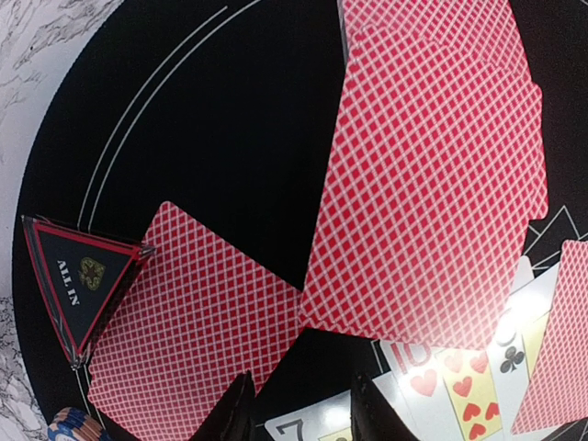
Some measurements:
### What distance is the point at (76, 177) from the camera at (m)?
0.101

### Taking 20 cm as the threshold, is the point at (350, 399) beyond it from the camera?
Nope

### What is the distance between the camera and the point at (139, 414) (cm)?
10.5

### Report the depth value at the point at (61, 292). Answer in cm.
9.7

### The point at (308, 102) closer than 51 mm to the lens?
Nope

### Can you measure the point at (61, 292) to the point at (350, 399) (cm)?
11.9

